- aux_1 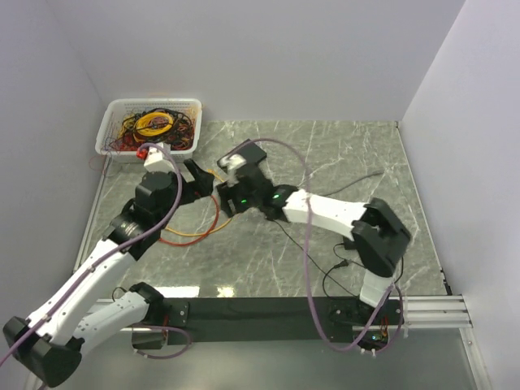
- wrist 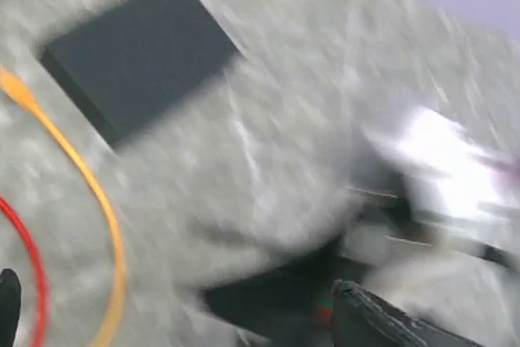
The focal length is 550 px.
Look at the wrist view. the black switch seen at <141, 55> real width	10 centimeters
